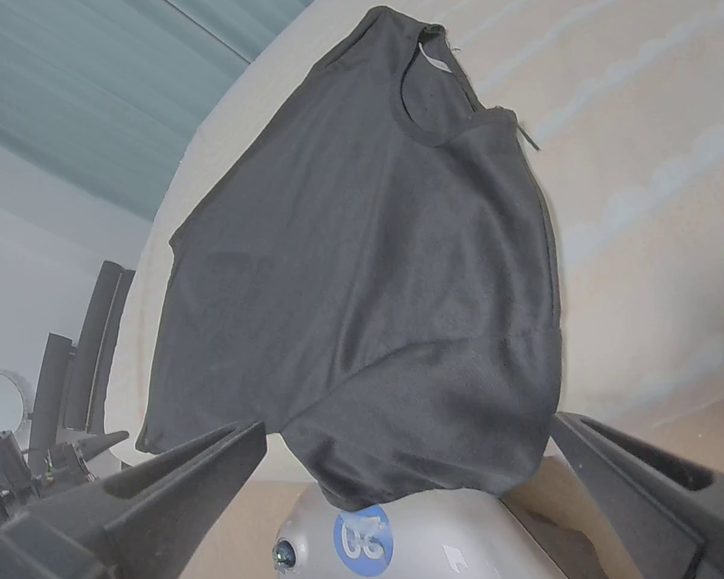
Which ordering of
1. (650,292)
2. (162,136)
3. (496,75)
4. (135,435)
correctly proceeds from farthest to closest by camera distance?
(162,136), (135,435), (496,75), (650,292)

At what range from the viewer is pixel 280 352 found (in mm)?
244

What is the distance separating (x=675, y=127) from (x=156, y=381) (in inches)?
25.35

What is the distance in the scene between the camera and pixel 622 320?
102 millimetres

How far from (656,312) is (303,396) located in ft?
0.663

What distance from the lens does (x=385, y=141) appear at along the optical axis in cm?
23.8

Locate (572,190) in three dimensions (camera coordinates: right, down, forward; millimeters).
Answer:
(103, -48, 129)

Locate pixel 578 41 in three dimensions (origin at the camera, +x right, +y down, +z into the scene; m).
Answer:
(0.144, -0.169, 0.143)

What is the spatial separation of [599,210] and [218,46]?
1.912m

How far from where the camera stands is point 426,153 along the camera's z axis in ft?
0.655

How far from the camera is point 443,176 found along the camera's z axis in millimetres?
183

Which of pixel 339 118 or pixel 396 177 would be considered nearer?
pixel 396 177

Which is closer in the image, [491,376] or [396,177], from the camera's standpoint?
[491,376]

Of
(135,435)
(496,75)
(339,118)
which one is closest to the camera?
(496,75)

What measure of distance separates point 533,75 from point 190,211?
0.712m

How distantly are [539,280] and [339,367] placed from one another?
0.400 feet

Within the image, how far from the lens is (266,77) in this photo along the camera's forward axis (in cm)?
71.2

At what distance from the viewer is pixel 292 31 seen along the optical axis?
82.0cm

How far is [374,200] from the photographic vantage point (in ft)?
0.726

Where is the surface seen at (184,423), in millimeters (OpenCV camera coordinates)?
(-216, 162, 341)

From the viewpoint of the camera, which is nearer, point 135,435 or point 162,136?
point 135,435

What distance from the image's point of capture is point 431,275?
0.166 meters

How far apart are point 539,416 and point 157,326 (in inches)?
25.00
